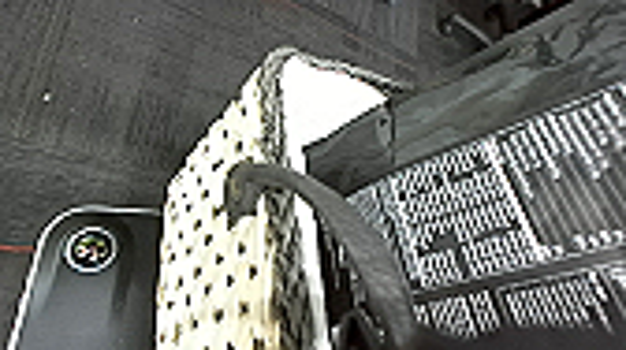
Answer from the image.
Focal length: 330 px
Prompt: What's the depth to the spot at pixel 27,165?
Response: about 58.1 centimetres

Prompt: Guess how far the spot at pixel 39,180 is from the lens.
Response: about 58.8 centimetres

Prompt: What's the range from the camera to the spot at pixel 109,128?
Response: about 65.9 centimetres

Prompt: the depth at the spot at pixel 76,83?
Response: about 63.3 centimetres

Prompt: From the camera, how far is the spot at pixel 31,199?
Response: about 57.9 centimetres

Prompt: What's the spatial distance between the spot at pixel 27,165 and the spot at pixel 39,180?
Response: about 3.1 centimetres

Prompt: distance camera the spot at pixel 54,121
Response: about 60.9 centimetres

